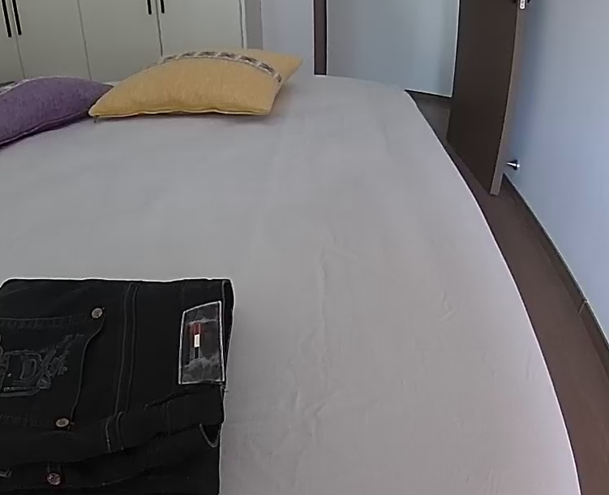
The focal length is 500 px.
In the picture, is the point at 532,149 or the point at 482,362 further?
the point at 532,149

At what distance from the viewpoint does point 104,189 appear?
31.43 inches

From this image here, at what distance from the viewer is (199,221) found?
71.4 cm

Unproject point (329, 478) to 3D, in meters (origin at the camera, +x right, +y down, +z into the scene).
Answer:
(0.025, 0.177, 0.361)

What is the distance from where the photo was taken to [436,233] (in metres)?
0.744

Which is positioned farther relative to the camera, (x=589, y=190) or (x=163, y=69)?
(x=589, y=190)

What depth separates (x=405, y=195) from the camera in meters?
0.848

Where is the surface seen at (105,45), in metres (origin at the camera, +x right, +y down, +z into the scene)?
(-1.058, -1.256, 2.605)

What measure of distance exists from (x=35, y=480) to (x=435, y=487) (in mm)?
320

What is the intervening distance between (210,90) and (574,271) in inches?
69.12

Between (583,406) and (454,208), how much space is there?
1.106 metres

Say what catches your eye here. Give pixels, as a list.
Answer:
- door (492, 7)

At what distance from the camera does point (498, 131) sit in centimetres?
267.2

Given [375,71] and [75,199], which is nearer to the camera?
[75,199]

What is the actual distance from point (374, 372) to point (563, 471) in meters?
0.211

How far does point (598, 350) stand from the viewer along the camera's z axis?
1.724 meters

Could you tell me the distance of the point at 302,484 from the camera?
1.156 ft

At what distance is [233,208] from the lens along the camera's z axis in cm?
75.5
